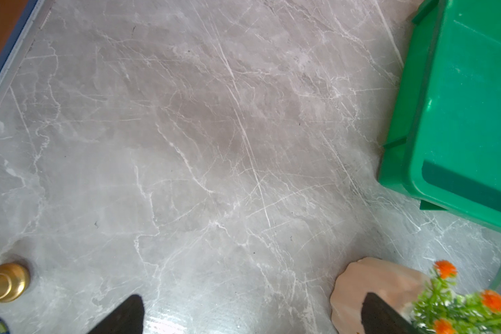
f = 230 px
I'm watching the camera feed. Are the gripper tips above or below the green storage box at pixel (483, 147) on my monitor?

Below

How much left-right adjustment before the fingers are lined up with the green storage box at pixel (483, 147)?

27.2cm to the right

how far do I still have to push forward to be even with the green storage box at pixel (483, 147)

About 19.2cm

